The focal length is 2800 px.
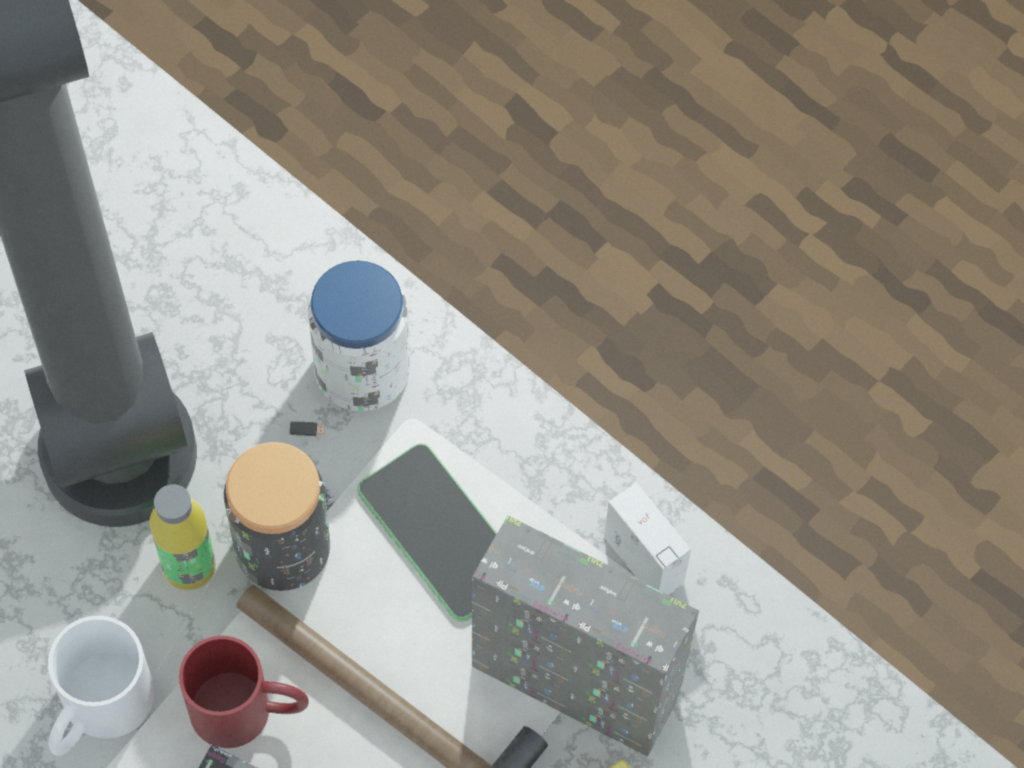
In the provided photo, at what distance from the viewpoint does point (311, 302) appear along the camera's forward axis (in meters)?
2.371

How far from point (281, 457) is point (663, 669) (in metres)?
0.376

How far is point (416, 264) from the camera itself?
344.9 centimetres

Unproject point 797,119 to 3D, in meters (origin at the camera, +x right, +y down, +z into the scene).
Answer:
(0.360, -0.334, 3.540)

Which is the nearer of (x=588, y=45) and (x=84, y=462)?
(x=84, y=462)

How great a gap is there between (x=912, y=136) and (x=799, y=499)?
0.519 m

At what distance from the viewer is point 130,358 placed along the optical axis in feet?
7.517

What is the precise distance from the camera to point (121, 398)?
7.572 feet

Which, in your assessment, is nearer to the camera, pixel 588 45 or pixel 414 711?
pixel 414 711

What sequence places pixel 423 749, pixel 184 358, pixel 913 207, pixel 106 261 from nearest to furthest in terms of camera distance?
pixel 106 261 → pixel 423 749 → pixel 184 358 → pixel 913 207

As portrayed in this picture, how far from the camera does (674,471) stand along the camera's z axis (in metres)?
3.343

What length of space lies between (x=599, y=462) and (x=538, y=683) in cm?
23.2

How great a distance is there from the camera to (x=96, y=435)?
2322 millimetres

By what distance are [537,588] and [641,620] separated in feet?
0.277

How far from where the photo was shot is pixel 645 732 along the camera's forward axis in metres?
2.305

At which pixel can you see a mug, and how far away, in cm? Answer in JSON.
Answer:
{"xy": [98, 681], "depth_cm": 237.8}

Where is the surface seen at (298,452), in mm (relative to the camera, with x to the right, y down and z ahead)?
(-176, 56, 2307)

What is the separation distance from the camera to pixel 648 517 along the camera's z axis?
7.739ft
